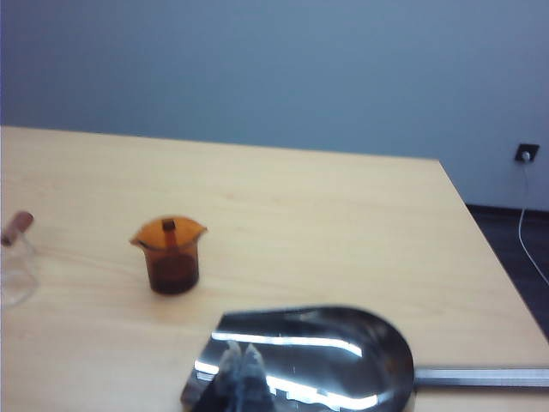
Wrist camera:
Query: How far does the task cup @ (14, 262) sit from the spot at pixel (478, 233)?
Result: ~556 mm
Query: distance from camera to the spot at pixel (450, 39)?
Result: ~1620 mm
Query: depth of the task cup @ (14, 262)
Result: ~423 mm
